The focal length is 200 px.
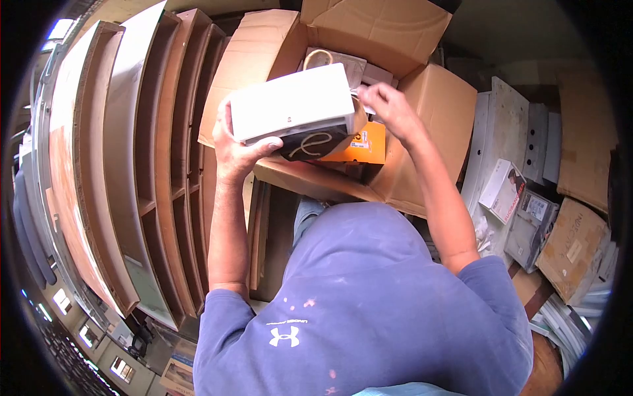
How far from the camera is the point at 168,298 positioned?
2.140 feet

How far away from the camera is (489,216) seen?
2.143ft

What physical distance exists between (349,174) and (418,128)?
18.83 inches

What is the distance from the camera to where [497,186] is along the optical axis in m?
0.542

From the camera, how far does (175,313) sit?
0.675 meters

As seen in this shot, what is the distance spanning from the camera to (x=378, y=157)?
585mm

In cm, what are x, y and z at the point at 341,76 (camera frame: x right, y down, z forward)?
(3.2, -15.0, 21.9)

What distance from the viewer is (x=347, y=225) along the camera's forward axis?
1.112ft

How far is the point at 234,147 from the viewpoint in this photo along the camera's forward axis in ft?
0.877

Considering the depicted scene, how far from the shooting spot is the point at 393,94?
0.290 m

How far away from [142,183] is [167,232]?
188 mm

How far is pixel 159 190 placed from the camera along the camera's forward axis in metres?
0.498

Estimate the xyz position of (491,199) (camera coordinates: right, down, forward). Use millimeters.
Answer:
(665, 9, 552)

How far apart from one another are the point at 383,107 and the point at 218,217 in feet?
1.058

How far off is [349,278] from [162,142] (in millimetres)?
597

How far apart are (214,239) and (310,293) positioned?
0.208 meters

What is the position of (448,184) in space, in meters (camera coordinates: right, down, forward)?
(0.215, -0.020, 0.278)
